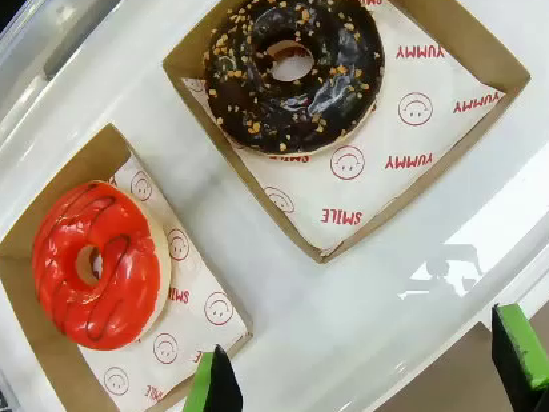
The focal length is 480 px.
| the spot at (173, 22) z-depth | 11.0 in |
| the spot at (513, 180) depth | 8.6 in |
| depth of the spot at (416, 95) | 9.2 in |
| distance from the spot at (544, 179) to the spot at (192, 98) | 7.3 in |
